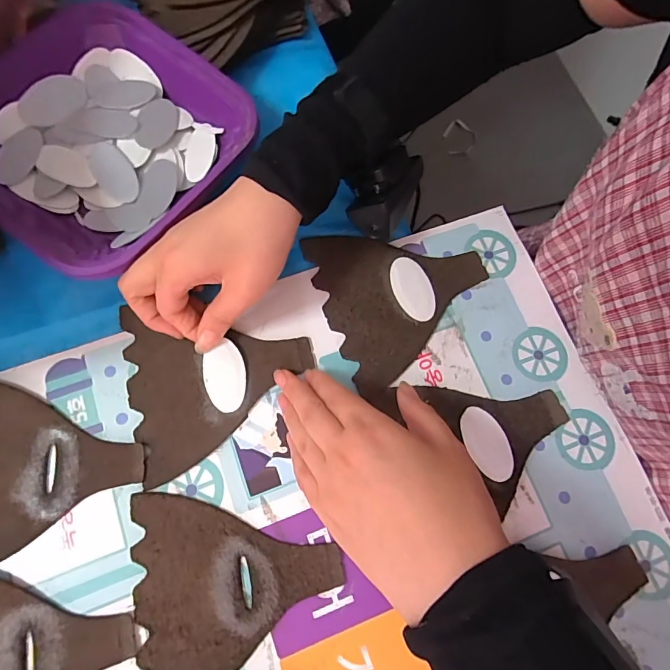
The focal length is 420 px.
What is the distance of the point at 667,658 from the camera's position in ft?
0.85

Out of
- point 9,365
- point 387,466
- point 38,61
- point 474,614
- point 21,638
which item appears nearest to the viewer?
point 474,614

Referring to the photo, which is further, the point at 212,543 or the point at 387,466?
the point at 212,543

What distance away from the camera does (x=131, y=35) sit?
32.9 cm

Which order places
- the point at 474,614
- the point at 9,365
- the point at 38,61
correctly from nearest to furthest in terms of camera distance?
the point at 474,614 → the point at 9,365 → the point at 38,61

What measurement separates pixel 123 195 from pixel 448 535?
30.8 centimetres

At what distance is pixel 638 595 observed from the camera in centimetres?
26.9

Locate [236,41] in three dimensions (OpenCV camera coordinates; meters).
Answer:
(-0.080, -0.237, 0.341)

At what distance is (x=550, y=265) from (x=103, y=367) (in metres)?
0.33

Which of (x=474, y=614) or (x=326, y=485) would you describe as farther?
(x=326, y=485)

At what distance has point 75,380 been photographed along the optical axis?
0.29 metres

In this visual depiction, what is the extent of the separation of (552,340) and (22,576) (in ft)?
1.25

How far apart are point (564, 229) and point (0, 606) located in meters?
0.43

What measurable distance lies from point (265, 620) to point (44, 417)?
19.2 cm

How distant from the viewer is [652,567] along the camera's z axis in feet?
0.90

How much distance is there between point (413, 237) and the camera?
0.33m

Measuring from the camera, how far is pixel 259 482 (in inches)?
11.00

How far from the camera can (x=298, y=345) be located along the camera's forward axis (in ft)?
0.99

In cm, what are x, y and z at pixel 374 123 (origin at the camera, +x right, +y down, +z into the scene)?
(2.4, -13.1, 26.4)

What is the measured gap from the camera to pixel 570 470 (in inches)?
11.28

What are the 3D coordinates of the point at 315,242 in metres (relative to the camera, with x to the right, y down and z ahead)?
(-0.015, -0.070, 0.320)

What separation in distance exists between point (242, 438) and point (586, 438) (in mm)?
235

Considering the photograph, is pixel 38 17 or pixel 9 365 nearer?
pixel 9 365
